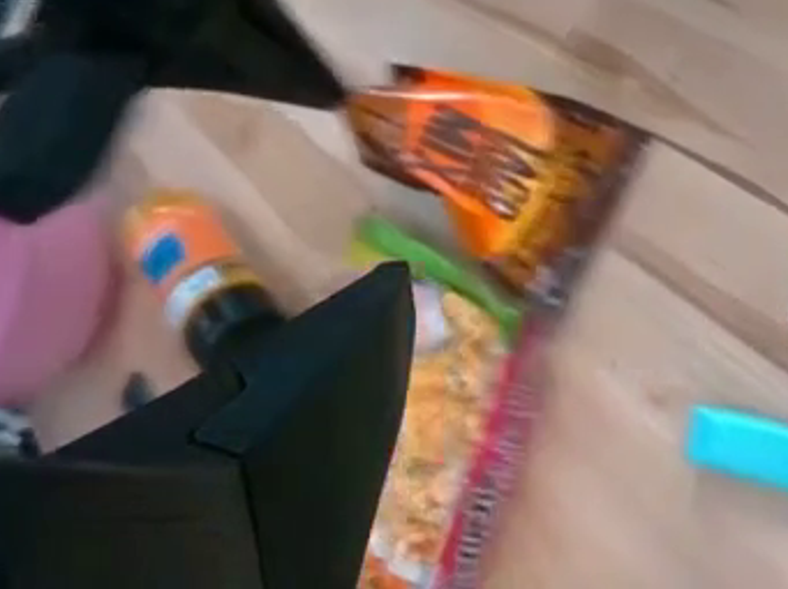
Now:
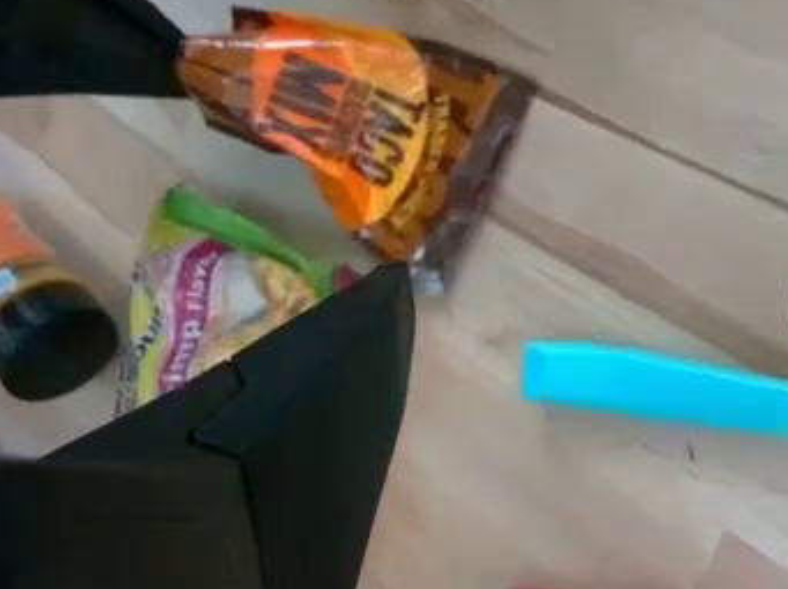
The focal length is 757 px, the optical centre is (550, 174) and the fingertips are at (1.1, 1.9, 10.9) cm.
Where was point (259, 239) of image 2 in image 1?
[448, 273]
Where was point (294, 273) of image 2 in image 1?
[480, 310]
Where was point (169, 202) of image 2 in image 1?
[364, 226]
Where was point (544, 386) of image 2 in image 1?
[704, 450]
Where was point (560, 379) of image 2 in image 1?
[719, 445]
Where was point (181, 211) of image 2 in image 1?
[375, 236]
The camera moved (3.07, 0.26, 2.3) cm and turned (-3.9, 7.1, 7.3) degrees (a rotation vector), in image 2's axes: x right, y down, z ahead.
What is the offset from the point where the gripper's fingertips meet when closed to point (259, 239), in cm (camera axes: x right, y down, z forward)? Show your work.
In image 1: (448, 273)
Lens distortion: small
Corrected for the turn = (448, 273) rotated by (3.9, -7.1, -7.3) degrees = (362, 241)
Parallax in x = 362 − 259 = 103 px
Pixels from centre = 362 − 550 = -188 px
Depth = (focal length × move right − pixels from centre × move ahead) ÷ parallax = (757 × 3.07 − (-188) × 2.3) ÷ 103 = (2323.99 − (-432.4)) ÷ 103 = 2756.39 ÷ 103 = 26.8 cm
Right of the camera = (x − centre x) × depth ÷ focal length = (259 − 550) × 26.8 ÷ 757 = -10.3 cm
Down from the camera = (y − centre y) × depth ÷ focal length = (239 − 174) × 26.8 ÷ 757 = 2.3 cm
Offset = (right, down, depth) − fingertips = (-10.3, 2.3, 26.8) − (1.1, 1.9, 10.9) = (-11.4, 0.4, 15.9) cm
Between the fingers? no
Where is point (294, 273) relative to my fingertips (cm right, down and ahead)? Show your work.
In image 1: (480, 310)
Lens distortion: small
Corrected for the turn = (480, 310) rotated by (3.9, -7.1, -7.3) degrees = (400, 273)
Parallax in x = 400 − 294 = 106 px
Pixels from centre = 400 − 550 = -150 px
Depth = (focal length × move right − pixels from centre × move ahead) ÷ parallax = (757 × 3.07 − (-150) × 2.3) ÷ 106 = (2323.99 − (-345)) ÷ 106 = 2668.99 ÷ 106 = 25.2 cm
Right of the camera = (x − centre x) × depth ÷ focal length = (294 − 550) × 25.2 ÷ 757 = -8.5 cm
Down from the camera = (y − centre y) × depth ÷ focal length = (273 − 174) × 25.2 ÷ 757 = 3.3 cm
Offset = (right, down, depth) − fingertips = (-8.5, 3.3, 25.2) − (1.1, 1.9, 10.9) = (-9.6, 1.4, 14.3) cm
Between the fingers? no
